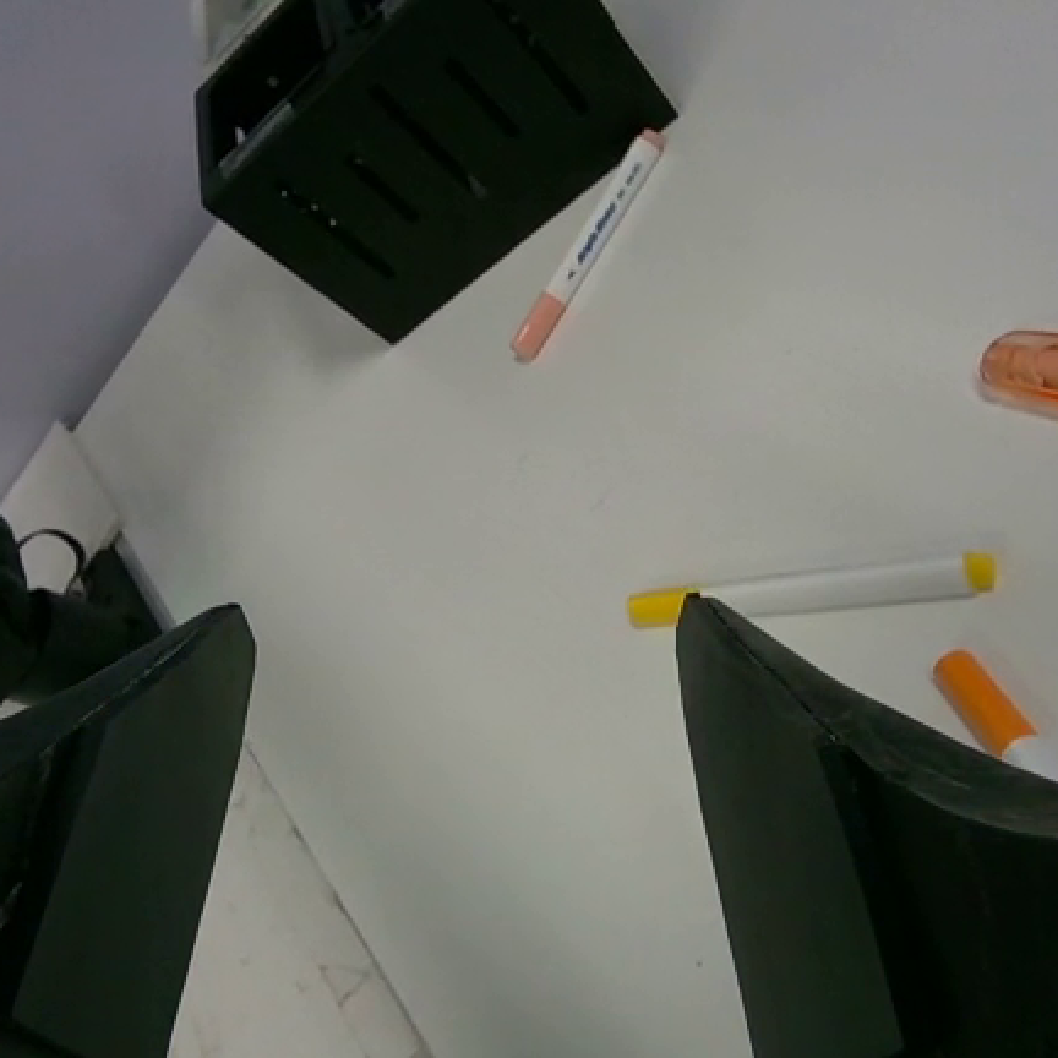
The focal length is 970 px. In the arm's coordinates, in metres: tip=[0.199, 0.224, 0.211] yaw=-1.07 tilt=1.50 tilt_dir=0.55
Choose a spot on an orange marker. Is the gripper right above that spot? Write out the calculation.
Orange marker: at (985, 709)
Spot straight below the gripper: (881, 866)
Offset right in the picture ≈ 0.040 m
Offset up in the picture ≈ 0.033 m
Picture right, in the arm's axes = (cos(yaw), sin(yaw)) = (cos(-1.07), sin(-1.07)) = (0.480, -0.877)
Picture up, in the arm's axes = (-sin(yaw), cos(yaw)) = (0.877, 0.480)
Move = offset right × picture right + offset up × picture up = 0.040 × (0.480, -0.877) + 0.033 × (0.877, 0.480) = (0.048, -0.019) m
Goal = tip + move = (0.199, 0.224) + (0.048, -0.019) = (0.247, 0.205) m
Distance to move = √(0.048² + (-0.019)²) = 0.052 m
Lined up (within 0.02 m)? 0.052 ≥ 0.02, so no
